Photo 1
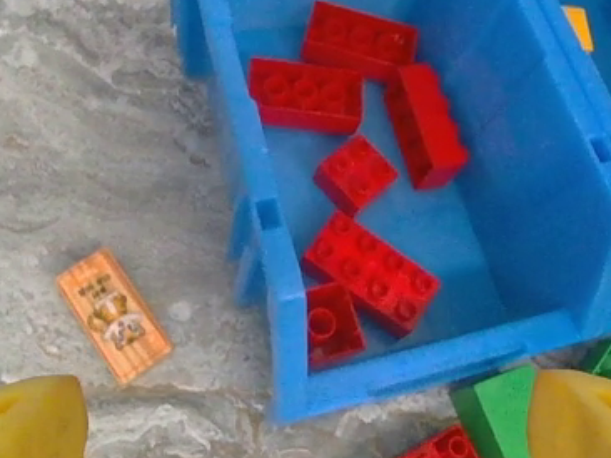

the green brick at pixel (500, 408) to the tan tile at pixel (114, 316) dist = 18.2 centimeters
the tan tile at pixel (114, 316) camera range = 30.8 centimeters
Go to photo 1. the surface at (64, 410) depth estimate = 8.8 centimeters
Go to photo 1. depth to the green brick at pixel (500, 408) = 30.7 centimeters
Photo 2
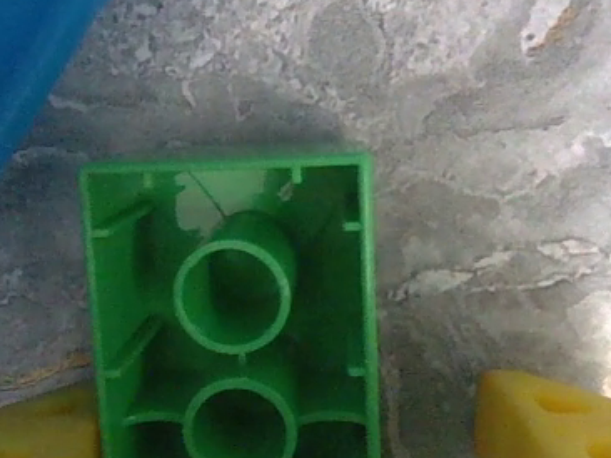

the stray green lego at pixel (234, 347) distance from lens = 7.6 centimeters
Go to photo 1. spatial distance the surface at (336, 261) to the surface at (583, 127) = 12.9 centimeters
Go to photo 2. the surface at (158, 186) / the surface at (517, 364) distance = 5.6 centimeters
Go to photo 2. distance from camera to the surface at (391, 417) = 9.9 centimeters
